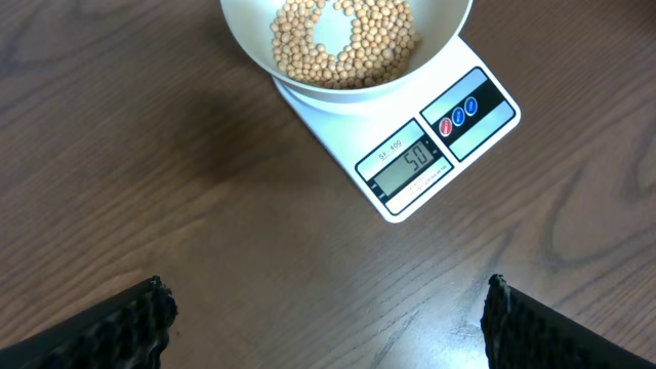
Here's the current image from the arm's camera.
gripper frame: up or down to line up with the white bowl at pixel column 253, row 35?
Up.
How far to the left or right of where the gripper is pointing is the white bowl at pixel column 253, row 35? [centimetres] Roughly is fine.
6 cm to the left.
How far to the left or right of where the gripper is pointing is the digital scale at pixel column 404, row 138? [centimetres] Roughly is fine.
6 cm to the right.
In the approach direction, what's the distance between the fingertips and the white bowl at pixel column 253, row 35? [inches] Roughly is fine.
8 in.
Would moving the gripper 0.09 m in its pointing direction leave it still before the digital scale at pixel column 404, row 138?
Yes.
